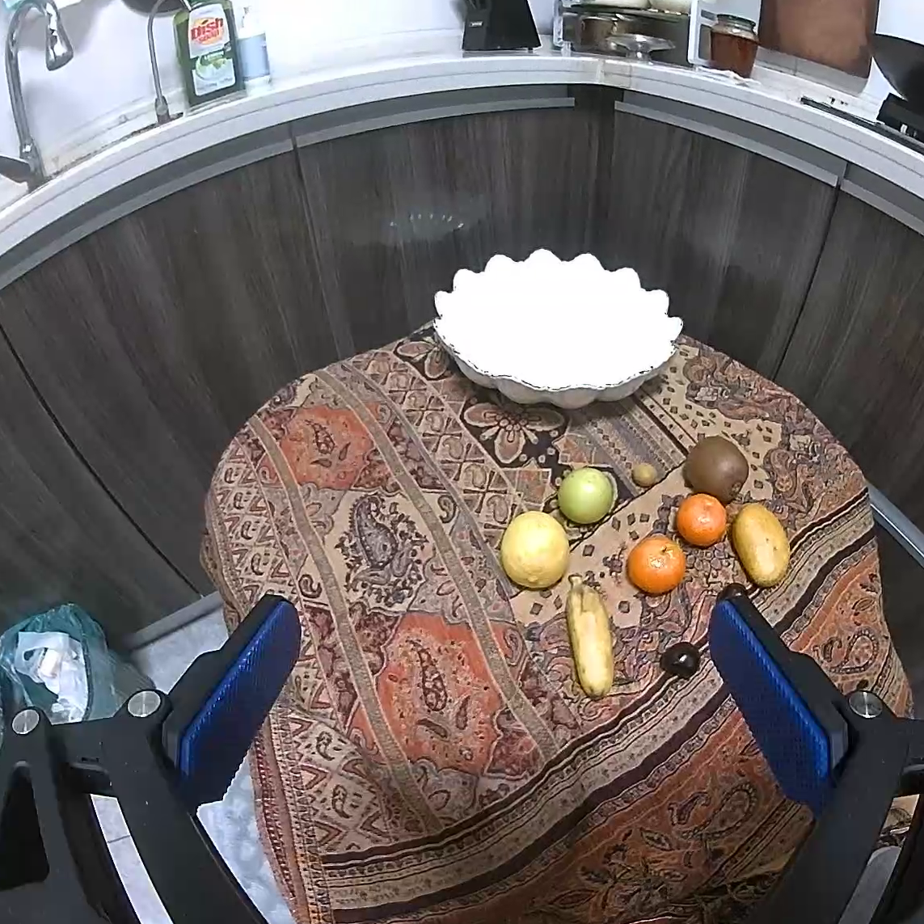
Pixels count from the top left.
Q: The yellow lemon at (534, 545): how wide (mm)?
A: Maybe 52 mm.
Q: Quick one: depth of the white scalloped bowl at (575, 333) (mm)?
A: Maybe 611 mm.
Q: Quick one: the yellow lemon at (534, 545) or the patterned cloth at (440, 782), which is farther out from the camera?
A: The yellow lemon lies farther out.
